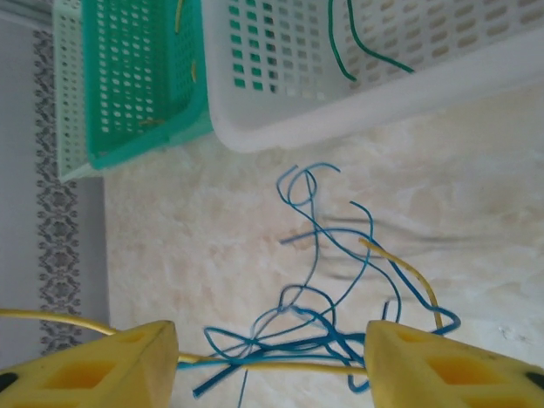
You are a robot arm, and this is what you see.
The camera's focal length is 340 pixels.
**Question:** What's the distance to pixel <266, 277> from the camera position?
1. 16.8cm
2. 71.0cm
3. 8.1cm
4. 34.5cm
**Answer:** 4. 34.5cm

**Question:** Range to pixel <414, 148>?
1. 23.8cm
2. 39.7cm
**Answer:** 1. 23.8cm

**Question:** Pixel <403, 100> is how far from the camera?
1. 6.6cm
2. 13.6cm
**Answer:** 2. 13.6cm

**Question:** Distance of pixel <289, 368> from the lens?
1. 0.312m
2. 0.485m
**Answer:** 1. 0.312m

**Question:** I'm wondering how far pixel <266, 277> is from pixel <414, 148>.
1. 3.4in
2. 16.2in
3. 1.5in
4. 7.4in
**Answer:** 4. 7.4in

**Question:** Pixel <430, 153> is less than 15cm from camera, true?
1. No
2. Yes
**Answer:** 1. No

